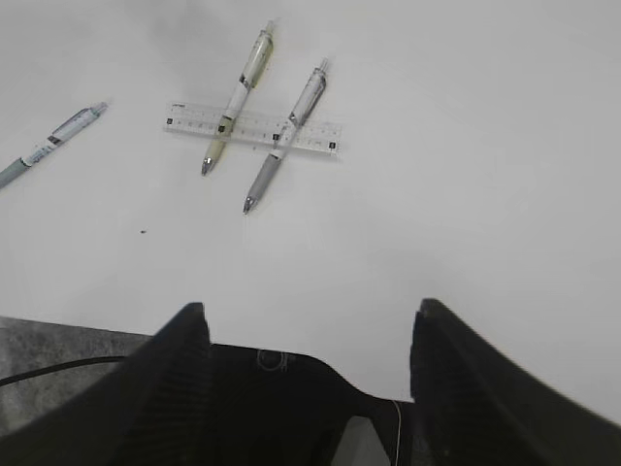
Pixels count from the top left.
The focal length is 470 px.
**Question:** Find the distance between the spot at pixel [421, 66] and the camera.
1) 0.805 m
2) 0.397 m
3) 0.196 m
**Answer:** 2

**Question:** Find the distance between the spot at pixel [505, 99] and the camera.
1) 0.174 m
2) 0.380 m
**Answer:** 2

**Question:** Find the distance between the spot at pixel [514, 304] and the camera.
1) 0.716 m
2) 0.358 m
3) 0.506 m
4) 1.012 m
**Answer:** 2

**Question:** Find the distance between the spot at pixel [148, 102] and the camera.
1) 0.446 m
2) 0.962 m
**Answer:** 1

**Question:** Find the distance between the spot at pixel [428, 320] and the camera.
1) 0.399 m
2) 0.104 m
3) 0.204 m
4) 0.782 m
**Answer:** 2

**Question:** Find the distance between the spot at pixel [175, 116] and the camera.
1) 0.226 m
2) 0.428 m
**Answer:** 2

